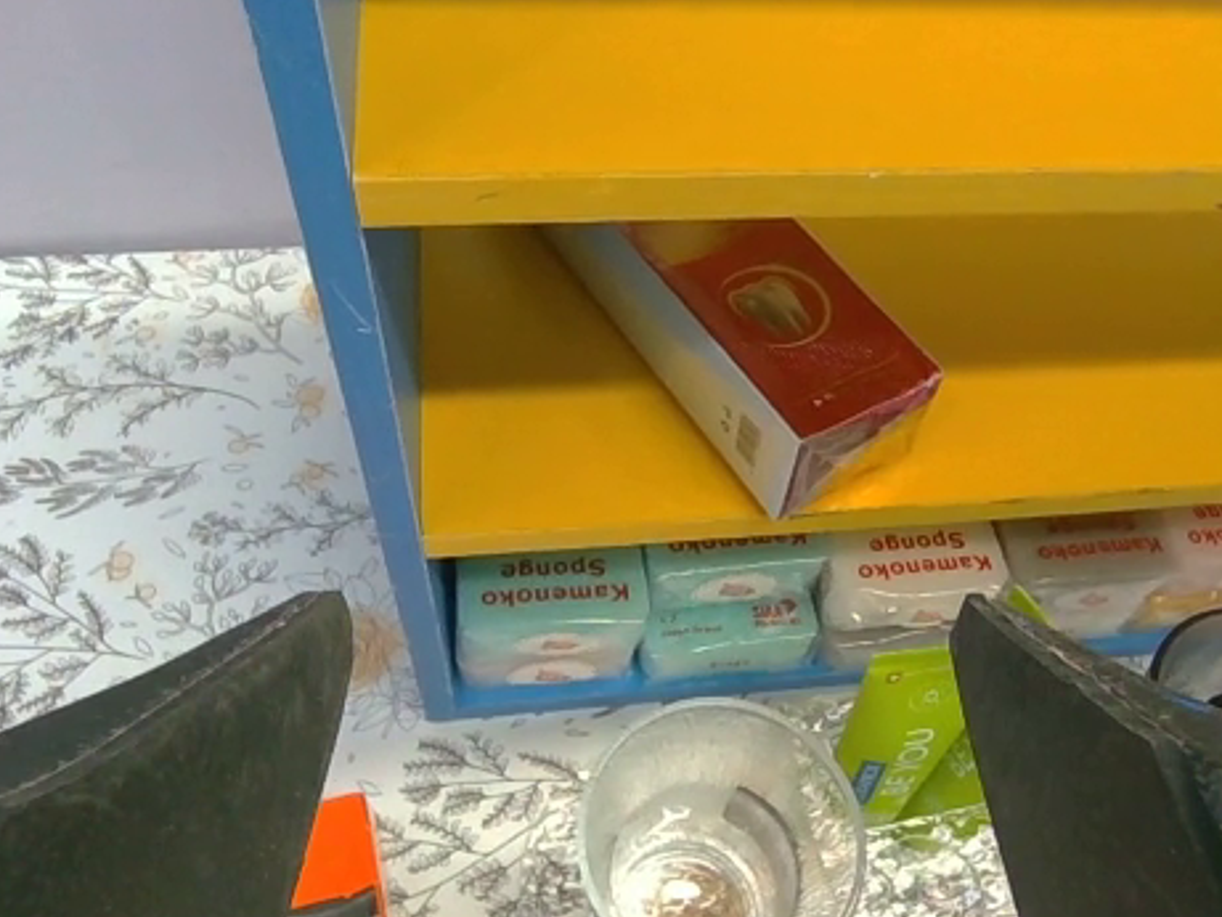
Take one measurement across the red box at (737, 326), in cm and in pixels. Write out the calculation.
True span ≈ 6.6 cm
Opposite edges: (663, 386), (829, 253)
Span in the image = √((829 − 663)² + (386 − 253)²) = 213 px
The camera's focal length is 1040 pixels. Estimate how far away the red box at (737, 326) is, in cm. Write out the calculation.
Depth = focal length × true span ÷ span in the image = 1040 × 6.6 ÷ 213 = 32.2 cm
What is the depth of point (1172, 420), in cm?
35.7
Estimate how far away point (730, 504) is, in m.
0.32
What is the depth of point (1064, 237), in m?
0.41
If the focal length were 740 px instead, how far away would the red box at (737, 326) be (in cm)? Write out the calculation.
Depth = focal length × true span ÷ span in the image = 740 × 6.6 ÷ 213 = 22.9 cm
